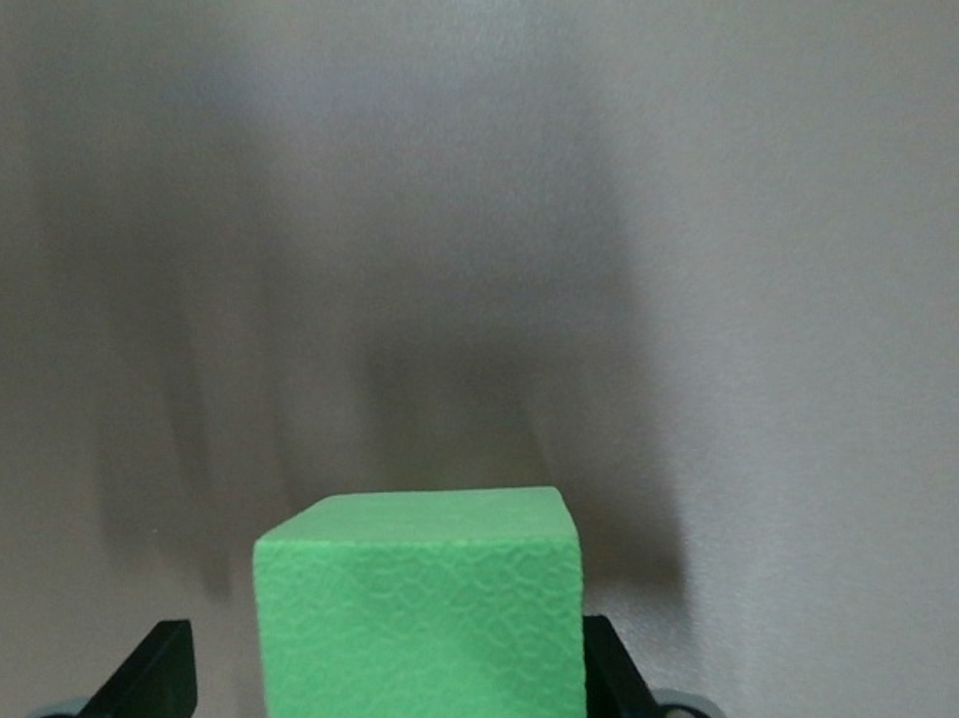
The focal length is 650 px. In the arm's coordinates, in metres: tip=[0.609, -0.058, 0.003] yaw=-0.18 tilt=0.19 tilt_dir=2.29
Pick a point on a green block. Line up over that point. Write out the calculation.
Green block: at (421, 650)
Spot straight below the gripper: (385, 630)
Error right in the picture ≈ 0.017 m
Error up in the picture ≈ 0.016 m, ignoring height (the point only appears below the landing spot because of the viewpoint)
Picture right, in the arm's axes = (cos(yaw), sin(yaw)) = (cos(-0.18), sin(-0.18)) = (0.984, -0.179)
Picture up, in the arm's axes = (-sin(yaw), cos(yaw)) = (0.179, 0.984)
Move = error right × picture right + error up × picture up = 0.017 × (0.984, -0.179) + 0.016 × (0.179, 0.984) = (0.020, 0.013) m
Target = tip + move = (0.609, -0.058) + (0.020, 0.013) = (0.629, -0.045) m
Distance to move = √(0.020² + 0.013²) = 0.024 m
Lined up before moving (within 0.02 m)? 0.024 ≥ 0.02, so no
